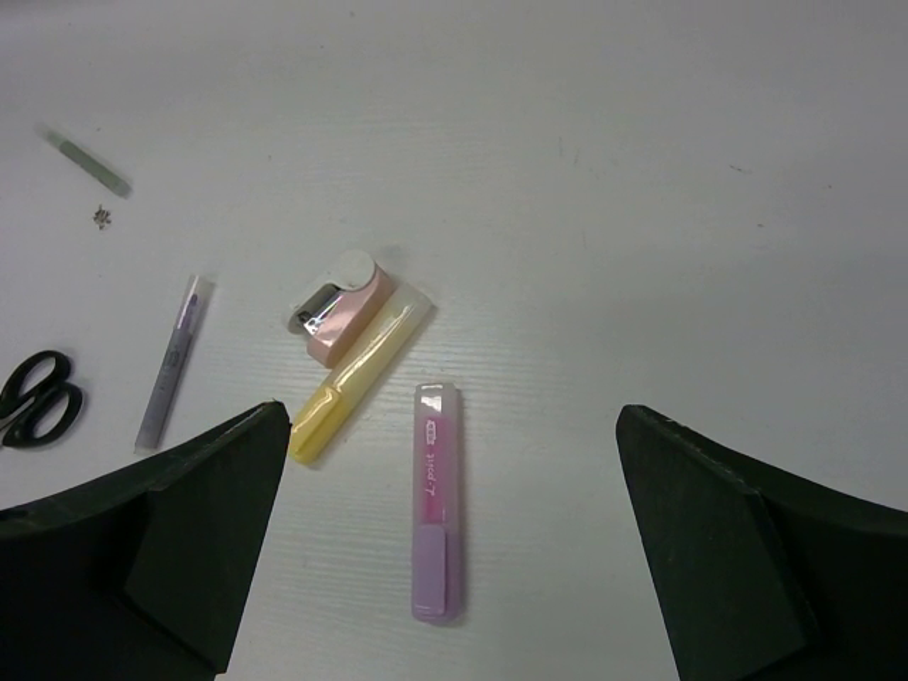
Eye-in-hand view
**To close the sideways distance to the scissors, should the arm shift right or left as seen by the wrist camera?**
left

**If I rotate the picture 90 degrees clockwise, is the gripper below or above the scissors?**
below

